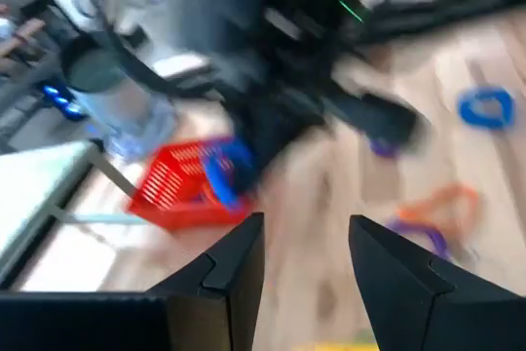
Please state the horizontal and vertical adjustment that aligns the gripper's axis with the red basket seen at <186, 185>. 14.3 cm left, 11.0 cm down
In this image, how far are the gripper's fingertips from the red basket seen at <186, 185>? 37.3 cm
